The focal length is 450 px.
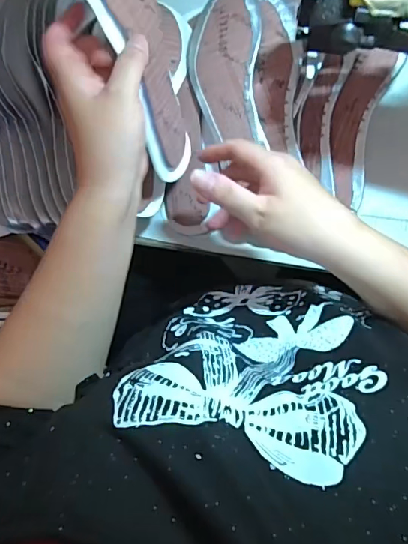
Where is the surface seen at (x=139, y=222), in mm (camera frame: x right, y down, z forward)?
(-74, -58, 505)

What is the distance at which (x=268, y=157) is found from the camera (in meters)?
0.34

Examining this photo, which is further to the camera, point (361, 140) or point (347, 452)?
point (361, 140)

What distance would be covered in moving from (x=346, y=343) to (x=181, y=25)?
37.7cm

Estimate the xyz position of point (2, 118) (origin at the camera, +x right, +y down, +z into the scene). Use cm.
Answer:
(-20.9, -15.9, 44.4)

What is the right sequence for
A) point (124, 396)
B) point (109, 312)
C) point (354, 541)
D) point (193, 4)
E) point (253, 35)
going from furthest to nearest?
point (193, 4)
point (253, 35)
point (109, 312)
point (124, 396)
point (354, 541)

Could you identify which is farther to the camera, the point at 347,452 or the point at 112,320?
the point at 112,320

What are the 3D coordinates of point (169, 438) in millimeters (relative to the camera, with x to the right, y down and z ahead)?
(-16, 76, 210)

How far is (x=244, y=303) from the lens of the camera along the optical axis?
0.40m

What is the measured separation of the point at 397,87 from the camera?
46.5 centimetres

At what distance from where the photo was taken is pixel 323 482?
202 millimetres

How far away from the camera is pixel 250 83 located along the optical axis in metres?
0.41

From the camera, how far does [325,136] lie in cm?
44.7

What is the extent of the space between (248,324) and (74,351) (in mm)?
140

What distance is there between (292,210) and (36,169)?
281 mm

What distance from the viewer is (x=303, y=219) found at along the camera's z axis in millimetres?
316

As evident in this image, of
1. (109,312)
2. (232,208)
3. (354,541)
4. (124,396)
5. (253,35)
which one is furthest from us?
(253,35)

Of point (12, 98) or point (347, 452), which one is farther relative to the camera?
point (12, 98)

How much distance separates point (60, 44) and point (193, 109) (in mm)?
169

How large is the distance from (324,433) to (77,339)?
20.8 cm

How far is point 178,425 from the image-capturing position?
8.63 inches

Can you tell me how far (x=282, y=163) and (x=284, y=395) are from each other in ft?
0.56

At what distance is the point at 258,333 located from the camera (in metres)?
0.34
